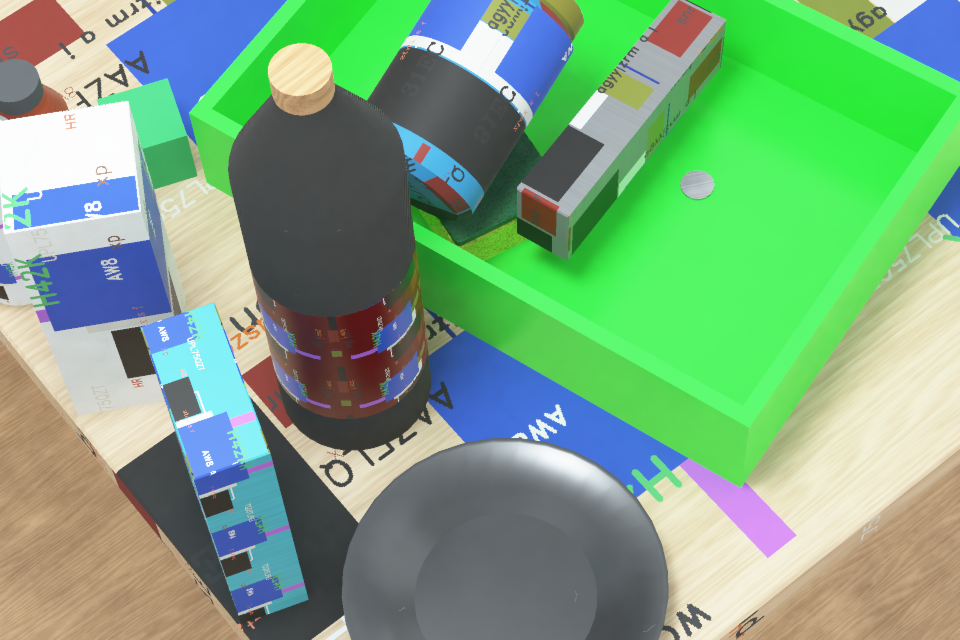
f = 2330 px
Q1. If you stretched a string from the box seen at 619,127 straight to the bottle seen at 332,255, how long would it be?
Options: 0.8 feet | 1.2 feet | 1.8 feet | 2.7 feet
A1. 0.8 feet

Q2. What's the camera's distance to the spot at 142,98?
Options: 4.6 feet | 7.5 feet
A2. 4.6 feet

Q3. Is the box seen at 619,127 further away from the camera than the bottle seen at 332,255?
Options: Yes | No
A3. Yes

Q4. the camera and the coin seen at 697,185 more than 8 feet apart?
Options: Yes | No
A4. No

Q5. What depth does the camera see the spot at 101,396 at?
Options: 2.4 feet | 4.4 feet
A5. 4.4 feet

